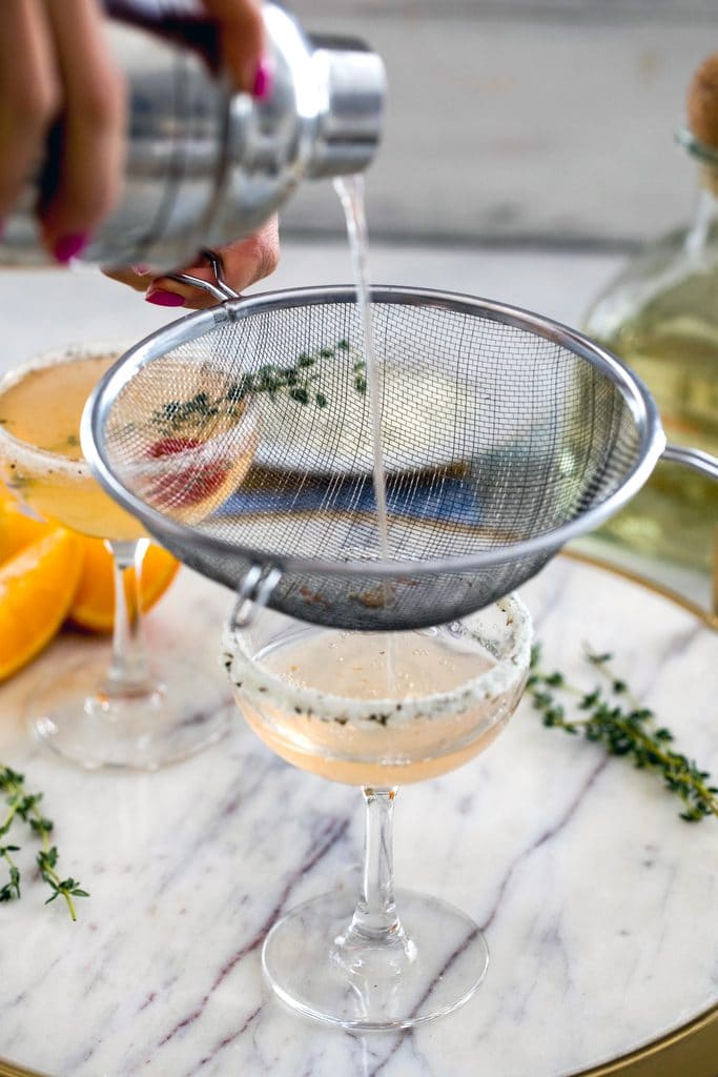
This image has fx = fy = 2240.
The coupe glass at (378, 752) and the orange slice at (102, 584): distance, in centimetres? ~22.1 cm
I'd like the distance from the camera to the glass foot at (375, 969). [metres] ~0.670 m
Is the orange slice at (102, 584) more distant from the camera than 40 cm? yes
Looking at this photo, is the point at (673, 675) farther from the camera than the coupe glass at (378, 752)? yes
